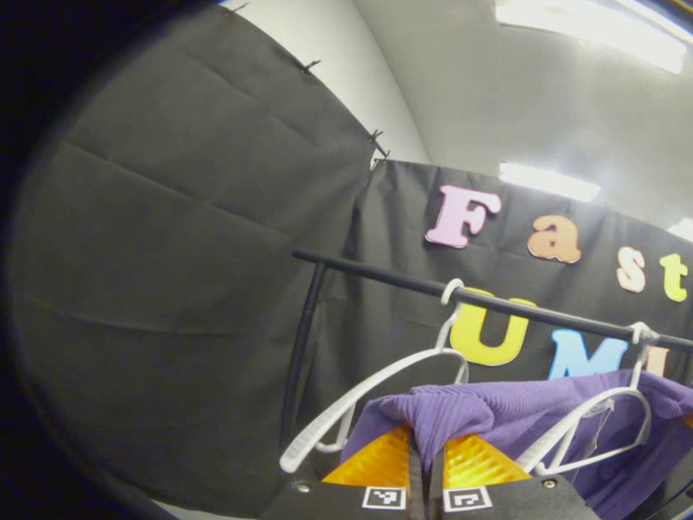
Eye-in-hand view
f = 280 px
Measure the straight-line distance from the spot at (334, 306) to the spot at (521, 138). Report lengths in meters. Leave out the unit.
2.906

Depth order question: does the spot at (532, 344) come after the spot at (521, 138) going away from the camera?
nope

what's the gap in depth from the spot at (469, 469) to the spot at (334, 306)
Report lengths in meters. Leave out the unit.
1.041

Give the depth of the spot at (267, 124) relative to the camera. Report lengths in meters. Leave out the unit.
0.865

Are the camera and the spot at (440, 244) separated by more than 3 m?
nope

